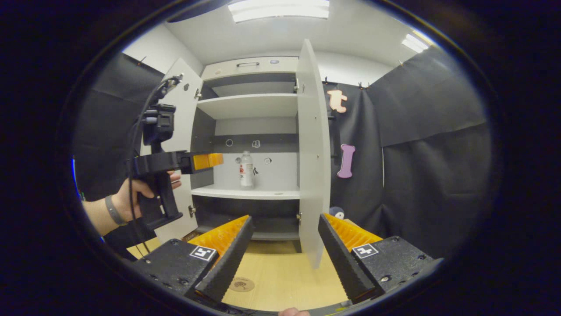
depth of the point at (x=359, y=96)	107.7 cm
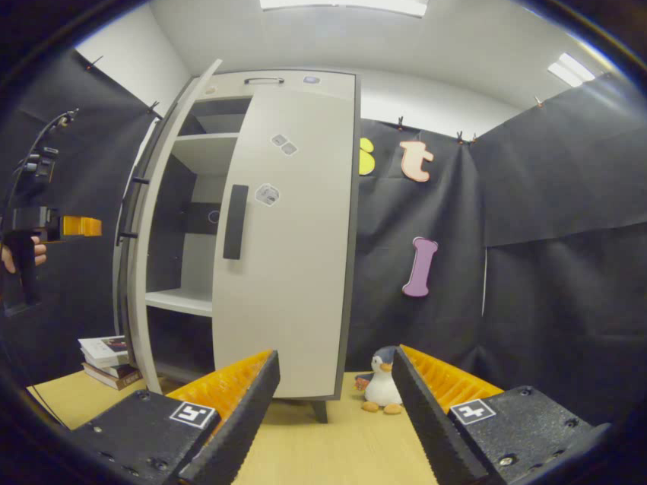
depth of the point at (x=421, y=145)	117.6 cm
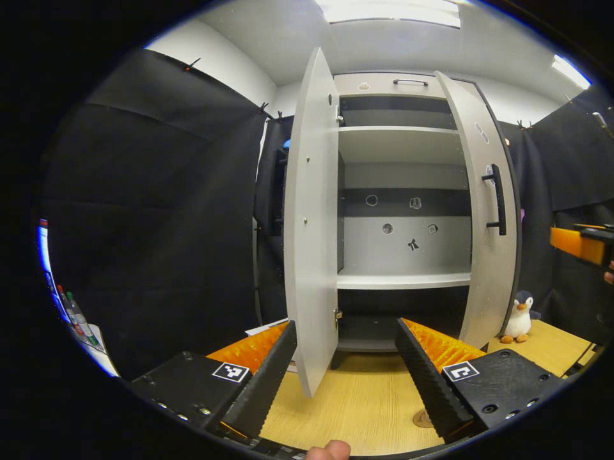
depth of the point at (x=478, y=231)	23.7 cm
